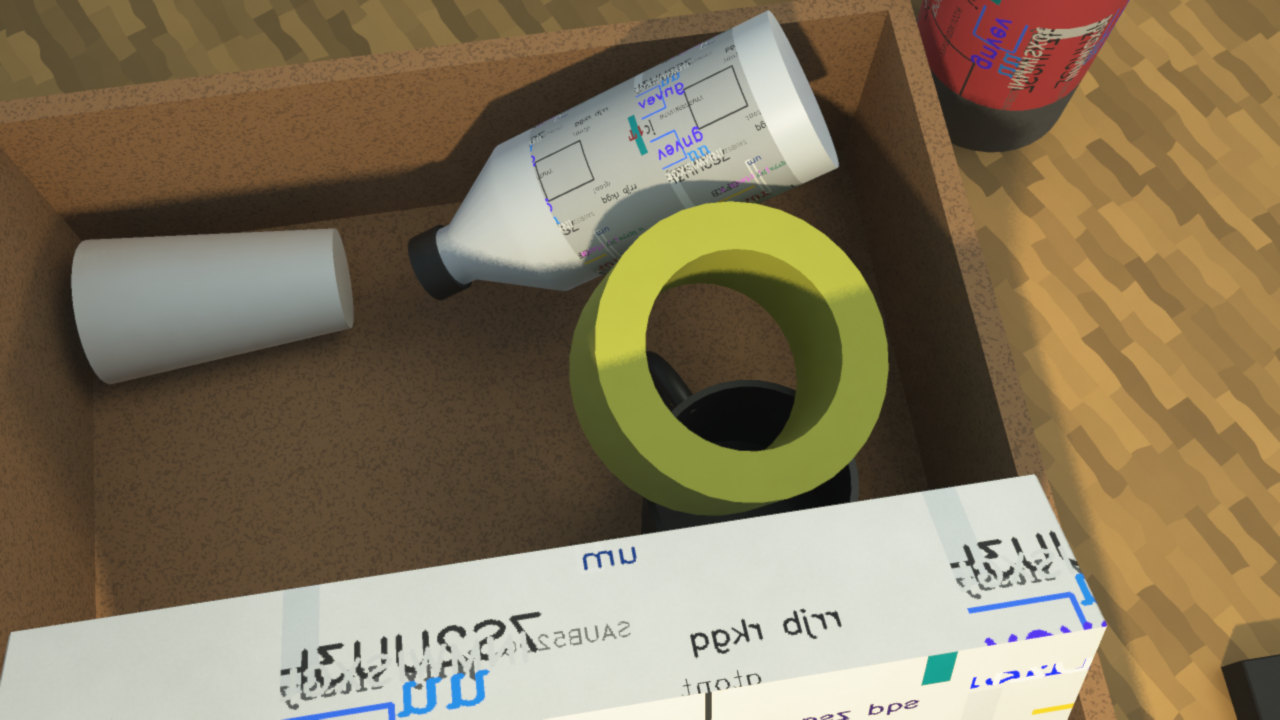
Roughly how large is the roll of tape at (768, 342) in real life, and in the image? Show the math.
Physical size ≈ 12.1 cm
Edge pixels: (574, 407), (877, 307)
Apparent size = √((877 - 574)² + (407 - 307)²) = 319 px
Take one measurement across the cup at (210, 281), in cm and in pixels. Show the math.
Physical size ≈ 5.6 cm
Edge pixels: (204, 234), (220, 358)
Apparent size = √((220 - 204)² + (358 - 234)²) = 125 px
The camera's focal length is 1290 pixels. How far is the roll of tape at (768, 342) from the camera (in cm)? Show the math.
Depth = focal length · physical size / apparent size = 1290 · 12.1 / 319 = 48.9 cm
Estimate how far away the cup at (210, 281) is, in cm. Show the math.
Depth = focal length · physical size / apparent size = 1290 · 5.6 / 125 = 57.8 cm
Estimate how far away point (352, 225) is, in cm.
64.3
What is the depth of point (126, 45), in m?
0.68
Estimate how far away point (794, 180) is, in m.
0.51
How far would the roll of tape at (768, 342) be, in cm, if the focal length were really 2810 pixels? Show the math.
Depth = focal length · physical size / apparent size = 2810 · 12.1 / 319 = 106.6 cm
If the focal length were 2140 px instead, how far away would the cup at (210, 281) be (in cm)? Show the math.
Depth = focal length · physical size / apparent size = 2140 · 5.6 / 125 = 95.9 cm
